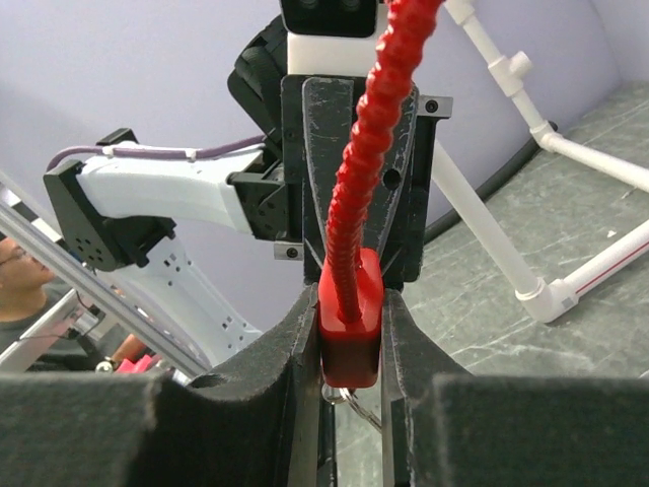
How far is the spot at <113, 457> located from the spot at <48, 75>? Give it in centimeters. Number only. 88.6
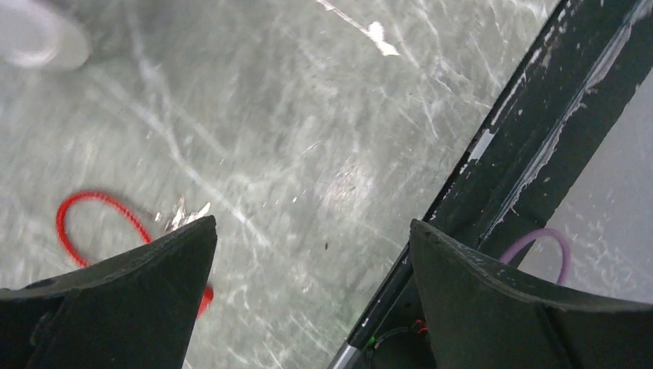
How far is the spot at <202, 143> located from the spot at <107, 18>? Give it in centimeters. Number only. 10.7
